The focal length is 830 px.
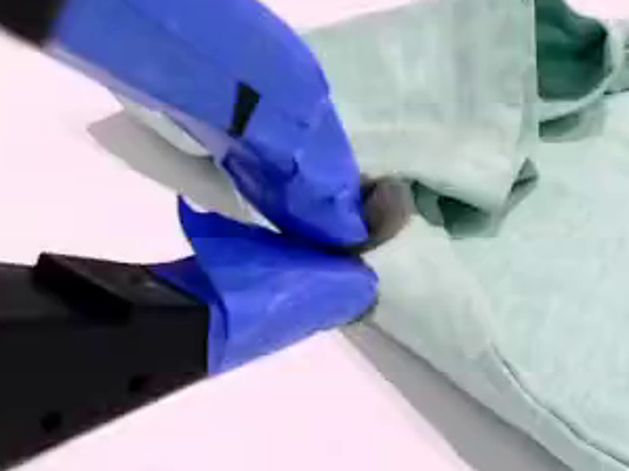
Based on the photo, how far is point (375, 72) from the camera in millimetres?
221

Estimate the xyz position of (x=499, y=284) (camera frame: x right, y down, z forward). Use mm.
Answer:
(37, 10, 162)

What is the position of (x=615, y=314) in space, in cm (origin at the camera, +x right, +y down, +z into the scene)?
(5.6, 1.5, 14.9)

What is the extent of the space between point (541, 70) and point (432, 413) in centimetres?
11.6

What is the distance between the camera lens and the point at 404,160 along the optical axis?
7.40 inches

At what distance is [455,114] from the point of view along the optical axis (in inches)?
7.98

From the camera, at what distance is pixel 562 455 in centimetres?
12.5

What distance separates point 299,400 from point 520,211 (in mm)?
67

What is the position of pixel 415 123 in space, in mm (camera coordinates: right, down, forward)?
(25, -27, 206)

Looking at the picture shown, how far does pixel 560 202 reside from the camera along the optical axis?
0.604ft

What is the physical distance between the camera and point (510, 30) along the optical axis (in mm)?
209

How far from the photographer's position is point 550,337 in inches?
5.79

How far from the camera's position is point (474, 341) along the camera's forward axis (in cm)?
14.1

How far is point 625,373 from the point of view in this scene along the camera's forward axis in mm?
136
